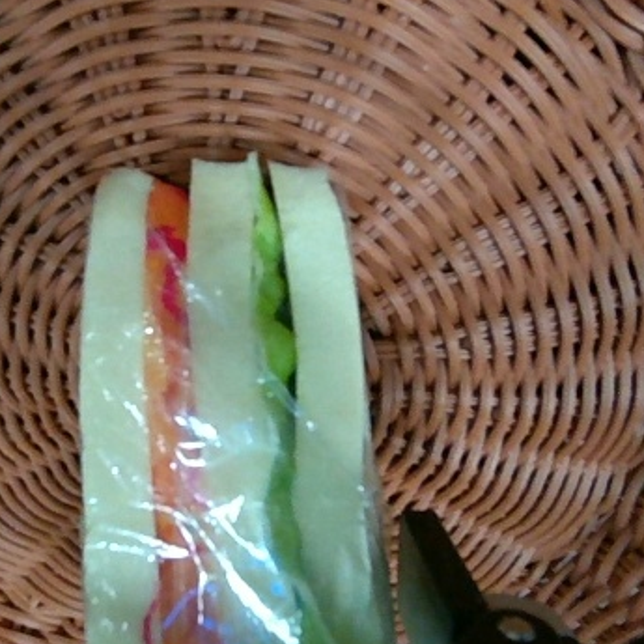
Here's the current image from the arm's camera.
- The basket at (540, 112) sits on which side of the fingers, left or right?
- right
